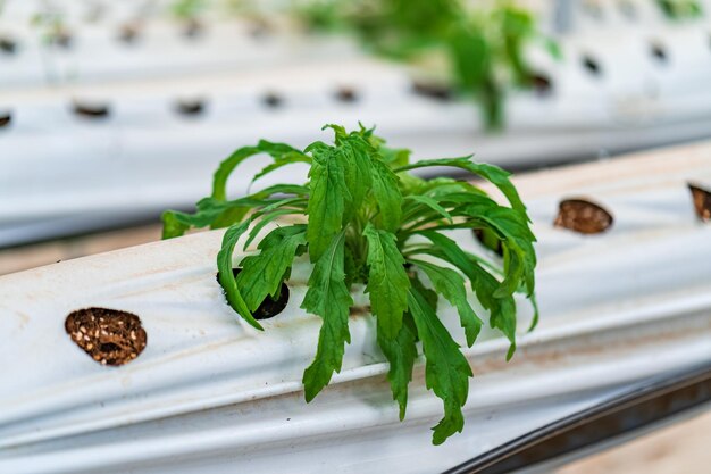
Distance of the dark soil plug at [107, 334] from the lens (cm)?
94.7 cm

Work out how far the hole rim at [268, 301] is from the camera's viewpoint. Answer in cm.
98.9 cm

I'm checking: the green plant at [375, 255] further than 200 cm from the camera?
no

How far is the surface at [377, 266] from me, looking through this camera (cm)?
93.0 cm

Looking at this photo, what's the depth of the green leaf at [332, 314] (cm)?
93.3 cm

